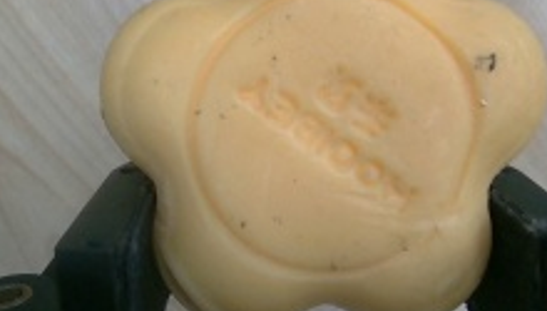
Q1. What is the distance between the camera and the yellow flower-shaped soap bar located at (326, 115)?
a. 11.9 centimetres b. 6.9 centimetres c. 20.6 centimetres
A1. b. 6.9 centimetres

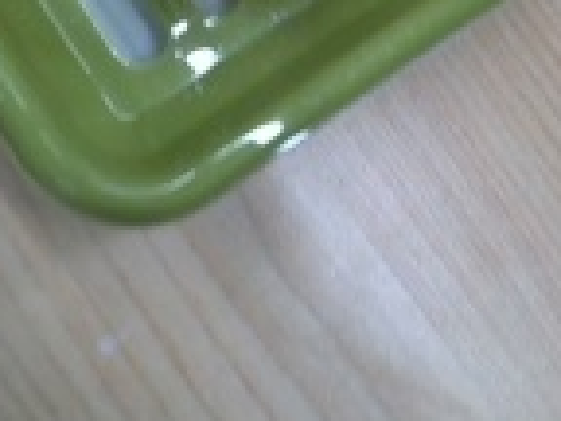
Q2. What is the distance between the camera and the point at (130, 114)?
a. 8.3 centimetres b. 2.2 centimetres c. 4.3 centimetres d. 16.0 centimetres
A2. d. 16.0 centimetres

